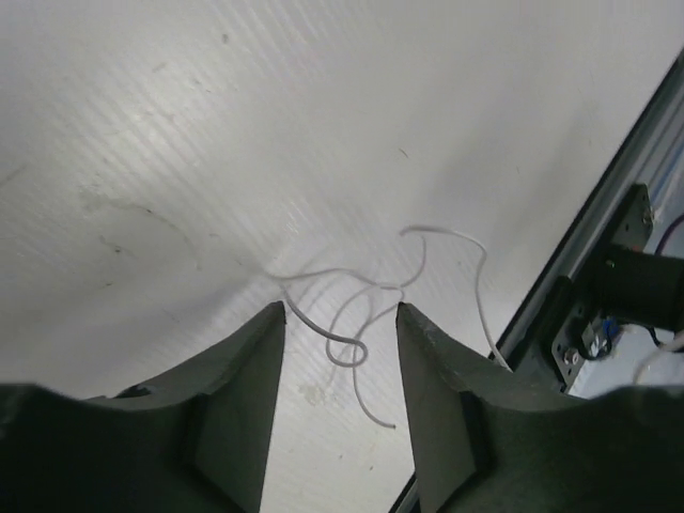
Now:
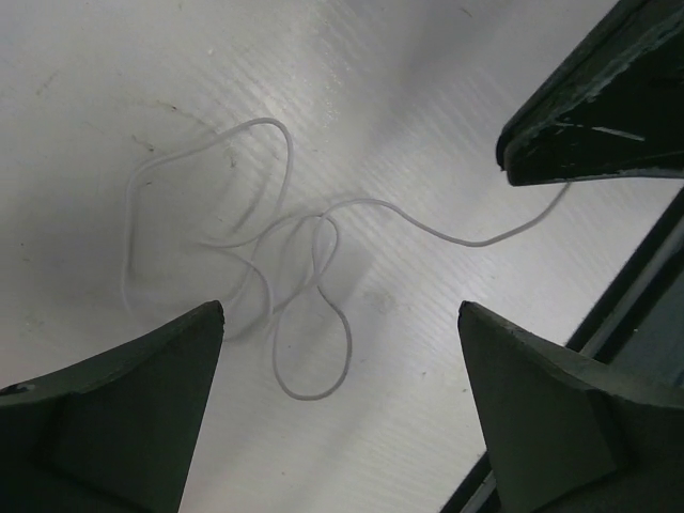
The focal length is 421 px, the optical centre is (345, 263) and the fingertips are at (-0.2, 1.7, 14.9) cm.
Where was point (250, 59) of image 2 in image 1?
[229, 173]
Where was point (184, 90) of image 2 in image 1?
[161, 195]
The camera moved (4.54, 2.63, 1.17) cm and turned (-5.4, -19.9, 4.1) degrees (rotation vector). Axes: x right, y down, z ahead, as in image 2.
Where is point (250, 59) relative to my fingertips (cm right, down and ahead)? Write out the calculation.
In image 1: (229, 173)
Lens distortion: small
With the camera's turn undone = (229, 173) rotated by (5.4, 19.9, -4.1) degrees = (370, 138)
Shift in x = 370 - 250 = 120 px
Pixels from centre = 370 - 345 = 25 px
Depth = (focal length * move right - pixels from centre * move ahead) / shift = (421 * 4.54 - 25 * 1.17) / 120 = (1911.34 - 29.25) / 120 = 1882.09 / 120 = 15.7 cm
Right of the camera = (x - centre x) * depth / focal length = (250 - 345) * 15.7 / 421 = -3.5 cm
Down from the camera = (y - centre y) * depth / focal length = (59 - 263) * 15.7 / 421 = -7.6 cm
From the fingertips = (right, down, depth) - fingertips = (-3.5, -7.6, 15.7) - (-0.2, 1.7, 14.9) = (-3.3, -9.3, 0.8) cm
Between the fingers? no
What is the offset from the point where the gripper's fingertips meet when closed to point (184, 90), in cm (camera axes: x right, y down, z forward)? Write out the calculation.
In image 1: (161, 195)
Lens distortion: small
With the camera's turn undone = (161, 195) rotated by (5.4, 19.9, -4.1) degrees = (311, 168)
Shift in x = 311 - 184 = 127 px
Pixels from centre = 311 - 345 = -34 px
Depth = (focal length * move right - pixels from centre * move ahead) / shift = (421 * 4.54 - (-34) * 1.17) / 127 = (1911.34 - (-39.78)) / 127 = 1951.12 / 127 = 15.4 cm
Right of the camera = (x - centre x) * depth / focal length = (184 - 345) * 15.4 / 421 = -5.9 cm
Down from the camera = (y - centre y) * depth / focal length = (90 - 263) * 15.4 / 421 = -6.3 cm
From the fingertips = (right, down, depth) - fingertips = (-5.9, -6.3, 15.4) - (-0.2, 1.7, 14.9) = (-5.7, -8.0, 0.5) cm
Between the fingers? no
